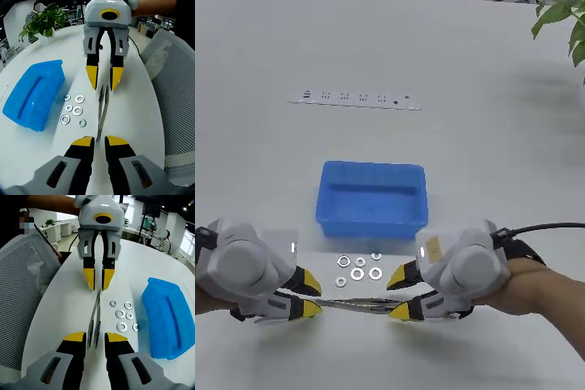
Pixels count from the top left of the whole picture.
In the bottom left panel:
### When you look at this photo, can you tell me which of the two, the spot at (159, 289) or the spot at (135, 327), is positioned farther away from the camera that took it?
spot at (159, 289)

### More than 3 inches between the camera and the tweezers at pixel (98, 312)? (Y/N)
Y

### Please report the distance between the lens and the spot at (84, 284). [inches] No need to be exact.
8

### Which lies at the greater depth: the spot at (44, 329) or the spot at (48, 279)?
spot at (48, 279)

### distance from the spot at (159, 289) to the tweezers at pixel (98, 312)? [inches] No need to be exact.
7

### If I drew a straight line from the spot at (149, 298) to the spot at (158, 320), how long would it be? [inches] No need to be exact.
2

